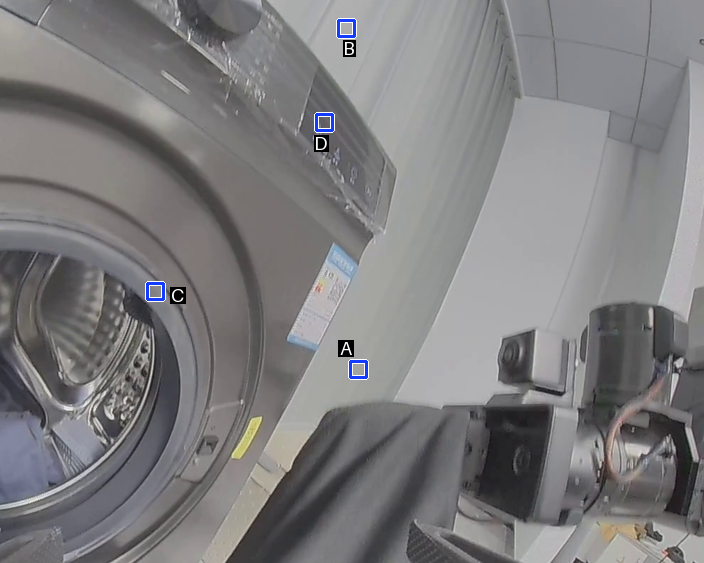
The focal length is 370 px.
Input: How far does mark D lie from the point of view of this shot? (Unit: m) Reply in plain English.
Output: In camera coordinates, mark D has a depth of 0.323 metres.
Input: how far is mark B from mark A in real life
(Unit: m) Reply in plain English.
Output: distance from mark A to mark B is roughly 1.479 metres
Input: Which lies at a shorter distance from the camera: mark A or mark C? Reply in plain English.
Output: For mark A versus mark C, closer to the camera is mark C.
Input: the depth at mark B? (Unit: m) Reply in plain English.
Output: The distance from the camera to mark B is 1.094 metres.
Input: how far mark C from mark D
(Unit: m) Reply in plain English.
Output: From mark C to mark D it is 0.206 metres.
